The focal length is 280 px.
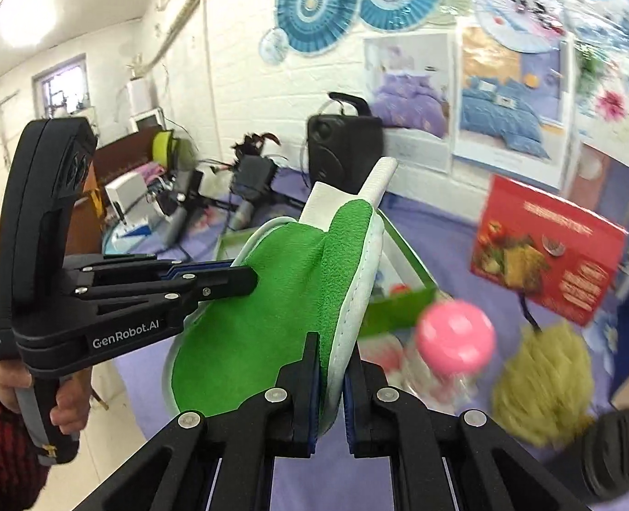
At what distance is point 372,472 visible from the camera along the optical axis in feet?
0.673

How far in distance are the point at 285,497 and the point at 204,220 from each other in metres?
0.608

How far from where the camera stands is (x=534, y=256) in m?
0.324

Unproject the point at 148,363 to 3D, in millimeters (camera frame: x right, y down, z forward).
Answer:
(-239, 150, 331)

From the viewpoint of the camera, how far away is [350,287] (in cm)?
10.4

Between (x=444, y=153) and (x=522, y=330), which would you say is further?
(x=444, y=153)

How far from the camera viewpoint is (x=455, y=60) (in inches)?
14.59

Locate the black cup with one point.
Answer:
[616, 454]

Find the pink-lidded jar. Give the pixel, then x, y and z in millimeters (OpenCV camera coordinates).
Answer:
(453,339), at (105, 63, 188)

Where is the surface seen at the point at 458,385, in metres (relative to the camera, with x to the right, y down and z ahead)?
(0.127, 0.116, 0.208)

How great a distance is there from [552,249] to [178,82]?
1779 millimetres

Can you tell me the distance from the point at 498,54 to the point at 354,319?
0.519 meters

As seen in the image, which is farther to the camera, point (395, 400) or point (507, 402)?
point (507, 402)

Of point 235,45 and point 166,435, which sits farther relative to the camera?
point 235,45

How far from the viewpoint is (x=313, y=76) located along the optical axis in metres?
0.635

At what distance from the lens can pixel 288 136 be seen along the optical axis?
32.31 inches

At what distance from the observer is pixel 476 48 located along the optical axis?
33.5 cm

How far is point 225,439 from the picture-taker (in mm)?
60

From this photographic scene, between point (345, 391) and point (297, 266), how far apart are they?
8.2cm
